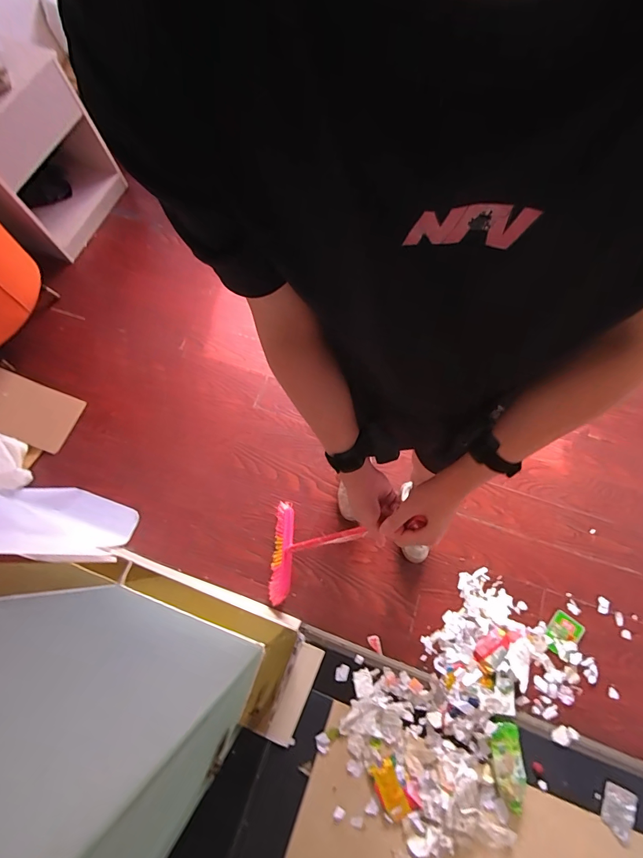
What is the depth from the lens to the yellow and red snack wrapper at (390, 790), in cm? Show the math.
Opposite edges: (376, 764), (406, 817)
Actual span across the line of sight ≈ 17.6 cm
Span in pixels = sqrt((406 - 376)^2 + (817 - 764)^2) = 61 px
Focal length ≈ 390 px
Distance = focal length * actual span / span in pixels = 390 * 17.6 / 61 = 112.5 cm
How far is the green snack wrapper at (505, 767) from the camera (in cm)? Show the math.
Opposite edges: (502, 719), (517, 816)
Actual span across the line of sight ≈ 28.3 cm
Span in pixels = sqrt((517 - 502)^2 + (816 - 719)^2) = 98 px
Distance = focal length * actual span / span in pixels = 390 * 28.3 / 98 = 112.6 cm
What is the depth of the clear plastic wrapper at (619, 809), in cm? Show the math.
Opposite edges: (628, 790), (619, 842)
Actual span across the line of sight ≈ 15.1 cm
Span in pixels = sqrt((628 - 619)^2 + (842 - 790)^2) = 53 px
Distance = focal length * actual span / span in pixels = 390 * 15.1 / 53 = 111.1 cm
